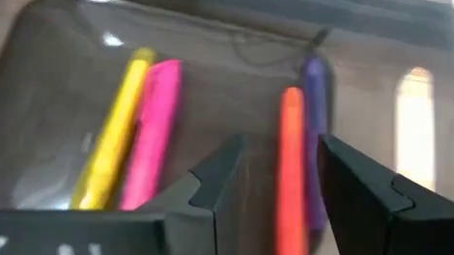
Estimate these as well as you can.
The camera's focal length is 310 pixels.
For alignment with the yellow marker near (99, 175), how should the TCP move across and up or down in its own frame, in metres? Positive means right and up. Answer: -0.082, -0.026
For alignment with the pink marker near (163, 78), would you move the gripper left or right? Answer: left
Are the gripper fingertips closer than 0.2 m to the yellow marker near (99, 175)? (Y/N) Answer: Y
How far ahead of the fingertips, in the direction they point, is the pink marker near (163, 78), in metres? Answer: 0.056
